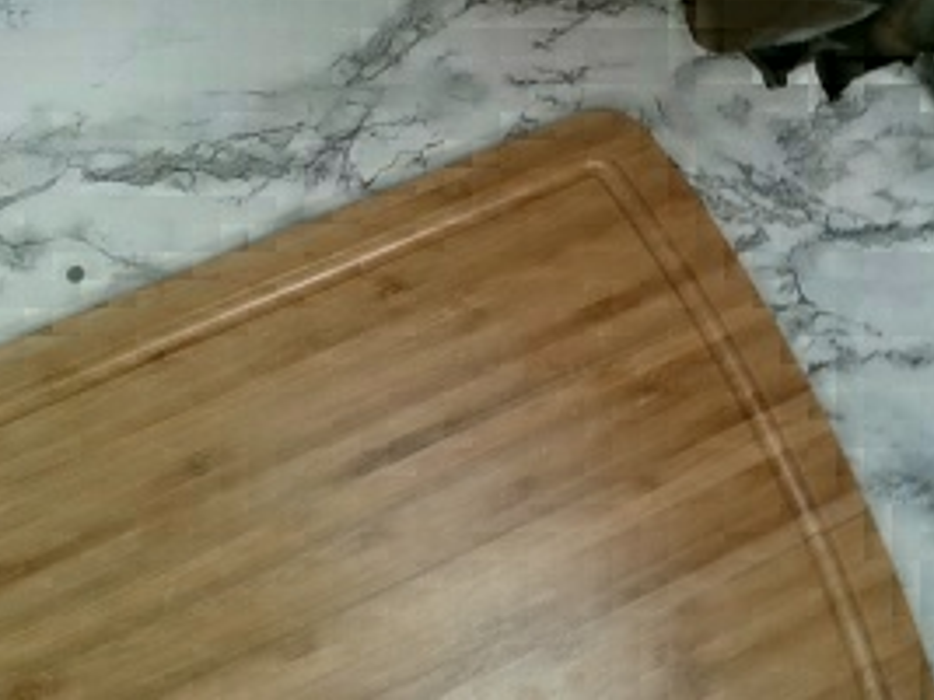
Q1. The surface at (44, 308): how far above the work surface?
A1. 0.000 metres

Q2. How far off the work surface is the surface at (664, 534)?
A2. 0.017 metres

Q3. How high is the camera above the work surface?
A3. 0.383 metres

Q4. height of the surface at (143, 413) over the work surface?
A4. 0.018 metres

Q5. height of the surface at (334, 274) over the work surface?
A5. 0.017 metres

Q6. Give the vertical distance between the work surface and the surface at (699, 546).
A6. 0.017 metres

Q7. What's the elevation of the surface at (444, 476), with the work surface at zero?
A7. 0.018 metres

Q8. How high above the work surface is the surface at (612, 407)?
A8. 0.018 metres

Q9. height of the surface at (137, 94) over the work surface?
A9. 0.000 metres

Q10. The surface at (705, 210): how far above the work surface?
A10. 0.019 metres

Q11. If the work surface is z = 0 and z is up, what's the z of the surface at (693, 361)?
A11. 0.019 metres

